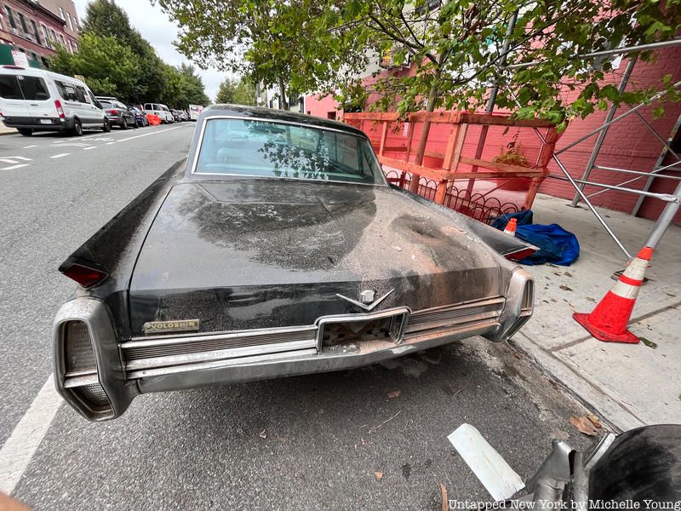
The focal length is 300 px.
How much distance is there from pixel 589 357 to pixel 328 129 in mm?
2935

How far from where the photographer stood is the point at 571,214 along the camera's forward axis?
6238 mm

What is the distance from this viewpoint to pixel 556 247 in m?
4.05

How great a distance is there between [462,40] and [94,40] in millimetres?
38694

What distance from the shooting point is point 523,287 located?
1.75m

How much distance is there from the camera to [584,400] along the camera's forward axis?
6.72ft

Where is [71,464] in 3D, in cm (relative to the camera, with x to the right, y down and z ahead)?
(-126, 98, 141)

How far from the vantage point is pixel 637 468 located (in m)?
0.98

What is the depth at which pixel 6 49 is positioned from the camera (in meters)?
20.8

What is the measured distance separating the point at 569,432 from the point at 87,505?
2.52 metres

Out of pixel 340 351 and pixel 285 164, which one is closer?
pixel 340 351

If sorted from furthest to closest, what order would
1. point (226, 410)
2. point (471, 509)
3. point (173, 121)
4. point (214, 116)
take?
point (173, 121)
point (214, 116)
point (226, 410)
point (471, 509)

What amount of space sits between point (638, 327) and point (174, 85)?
5452 cm

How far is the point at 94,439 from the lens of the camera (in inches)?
60.7

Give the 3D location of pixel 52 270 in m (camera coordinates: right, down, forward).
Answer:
(-2.78, 0.14, 2.90)

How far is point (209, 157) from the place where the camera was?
2.37 metres

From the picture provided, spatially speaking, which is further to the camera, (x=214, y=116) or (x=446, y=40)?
(x=446, y=40)

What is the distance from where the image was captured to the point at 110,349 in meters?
1.13

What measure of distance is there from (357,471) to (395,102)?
589 cm

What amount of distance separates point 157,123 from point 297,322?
33.9 meters

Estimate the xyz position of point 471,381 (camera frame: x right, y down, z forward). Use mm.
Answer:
(925, 895, 2133)

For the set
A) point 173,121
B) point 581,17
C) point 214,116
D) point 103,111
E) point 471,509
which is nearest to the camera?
point 471,509

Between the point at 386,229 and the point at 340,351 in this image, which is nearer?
the point at 340,351
